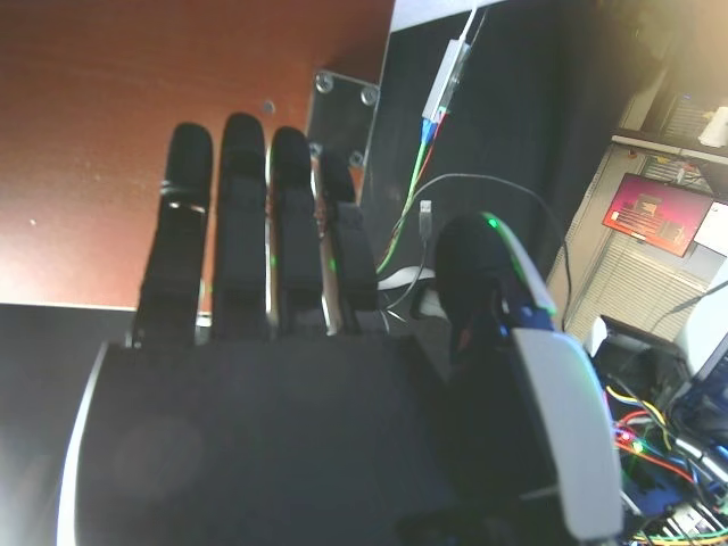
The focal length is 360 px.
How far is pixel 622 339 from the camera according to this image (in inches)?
17.58

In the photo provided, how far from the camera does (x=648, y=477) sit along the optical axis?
0.30m

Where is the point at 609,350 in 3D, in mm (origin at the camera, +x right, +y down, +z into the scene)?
(306, 72, 445)

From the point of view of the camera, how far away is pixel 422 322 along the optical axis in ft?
2.04

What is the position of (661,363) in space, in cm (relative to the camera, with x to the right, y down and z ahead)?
(35.6, 8.4, 42.0)

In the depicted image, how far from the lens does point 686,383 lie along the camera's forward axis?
364mm

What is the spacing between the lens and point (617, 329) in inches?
17.82

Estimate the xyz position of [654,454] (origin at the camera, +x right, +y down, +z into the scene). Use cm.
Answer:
(25.3, 14.1, 30.3)

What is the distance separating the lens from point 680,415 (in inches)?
13.13

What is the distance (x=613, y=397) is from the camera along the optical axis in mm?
384

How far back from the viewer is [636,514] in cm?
28.3

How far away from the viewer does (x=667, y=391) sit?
15.01 inches
